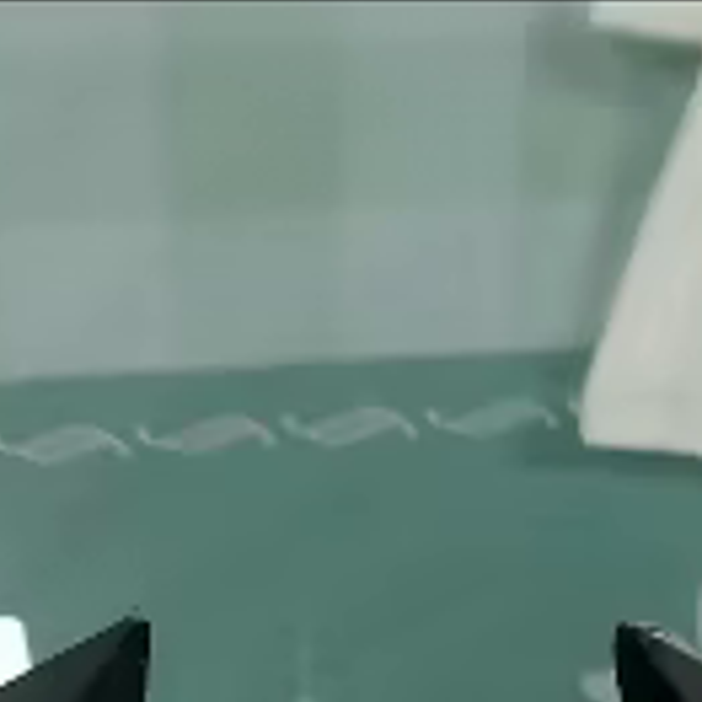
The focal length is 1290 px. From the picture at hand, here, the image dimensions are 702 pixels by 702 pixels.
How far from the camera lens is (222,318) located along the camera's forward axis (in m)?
0.31

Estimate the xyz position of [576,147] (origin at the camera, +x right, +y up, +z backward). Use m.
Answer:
(0.051, 0.046, -0.295)

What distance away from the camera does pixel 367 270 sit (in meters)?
0.30

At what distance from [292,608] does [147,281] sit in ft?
0.31

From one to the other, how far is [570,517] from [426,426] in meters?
0.05

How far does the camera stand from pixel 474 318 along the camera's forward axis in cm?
30.8

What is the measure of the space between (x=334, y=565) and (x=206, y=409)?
54mm

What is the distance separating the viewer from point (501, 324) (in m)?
0.31

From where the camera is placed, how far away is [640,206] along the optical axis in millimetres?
300

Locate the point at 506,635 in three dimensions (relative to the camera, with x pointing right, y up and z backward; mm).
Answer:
(42, -76, -341)

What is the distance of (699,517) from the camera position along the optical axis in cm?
33.0

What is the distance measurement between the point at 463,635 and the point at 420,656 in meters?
0.01

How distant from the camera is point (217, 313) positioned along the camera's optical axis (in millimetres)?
306

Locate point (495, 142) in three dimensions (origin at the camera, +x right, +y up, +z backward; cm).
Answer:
(3.3, 4.7, -29.4)

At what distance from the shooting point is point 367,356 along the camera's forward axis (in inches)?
12.23

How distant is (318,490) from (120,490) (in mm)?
49

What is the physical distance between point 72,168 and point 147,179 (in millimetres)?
17

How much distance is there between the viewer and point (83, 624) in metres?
0.34
